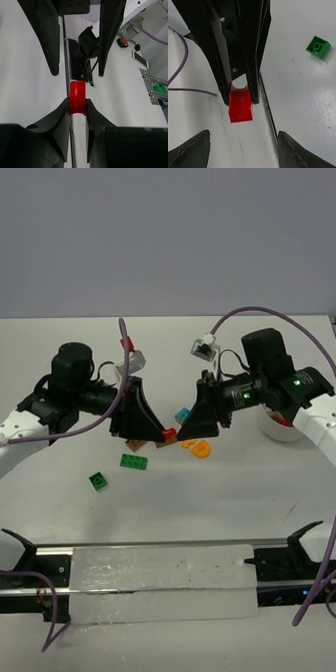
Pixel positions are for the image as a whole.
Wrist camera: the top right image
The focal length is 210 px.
gripper opening for the green brick seen at <318, 46> - 3.8 centimetres
the green brick seen at <318, 46> depth (from camera) - 39.7 centimetres
sensor-to-tabletop seen at <332, 137> distance - 37.5 centimetres
